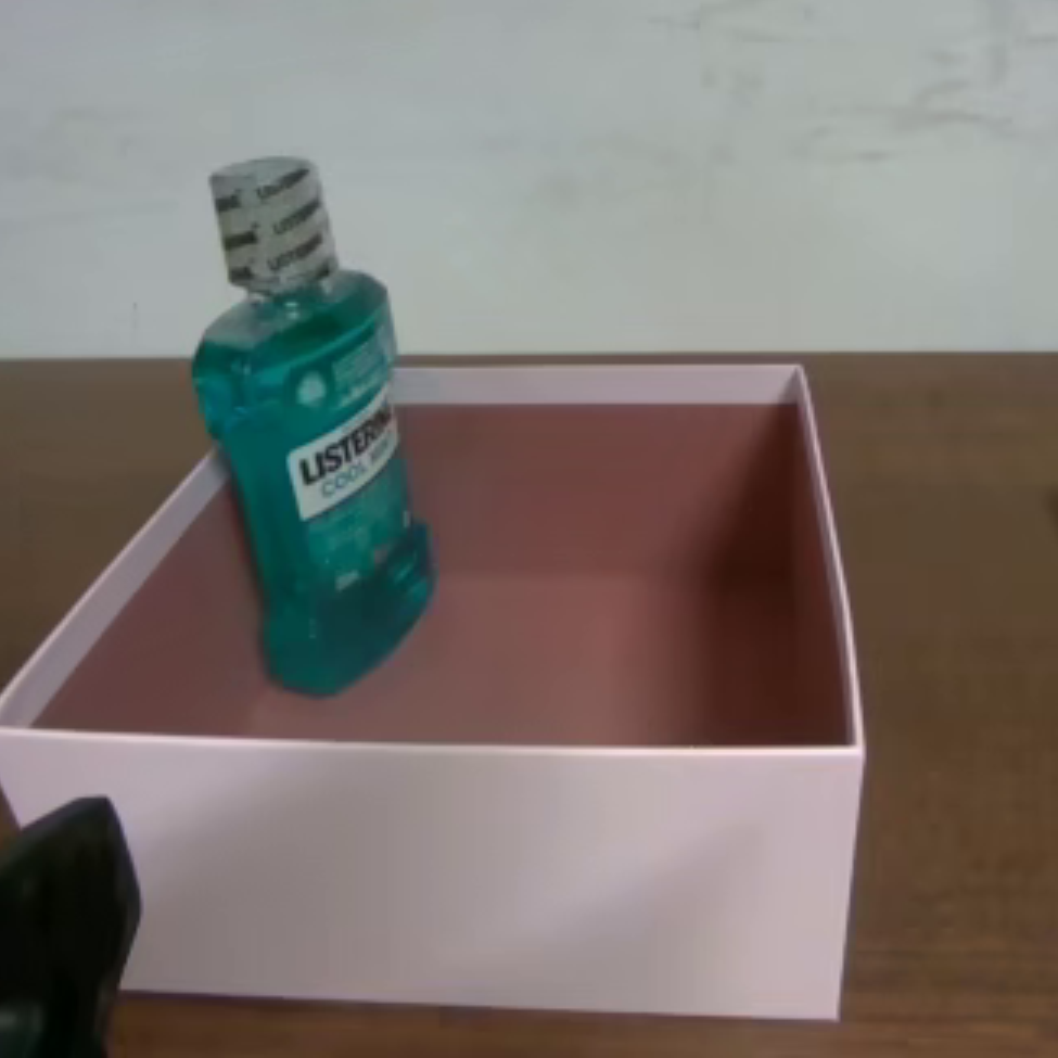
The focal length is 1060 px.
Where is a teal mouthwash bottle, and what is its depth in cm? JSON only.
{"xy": [297, 353], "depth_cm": 31.3}
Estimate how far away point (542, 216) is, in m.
0.60
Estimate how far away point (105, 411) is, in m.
0.59
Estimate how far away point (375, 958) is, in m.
0.25
